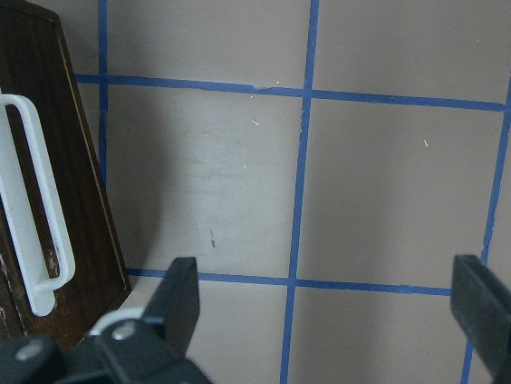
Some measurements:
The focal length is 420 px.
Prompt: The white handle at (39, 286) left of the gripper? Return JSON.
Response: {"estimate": true}

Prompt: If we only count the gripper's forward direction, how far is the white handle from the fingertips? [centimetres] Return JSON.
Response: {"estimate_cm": 16.8}

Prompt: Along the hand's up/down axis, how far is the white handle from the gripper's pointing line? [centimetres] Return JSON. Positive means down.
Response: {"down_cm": 9.9}

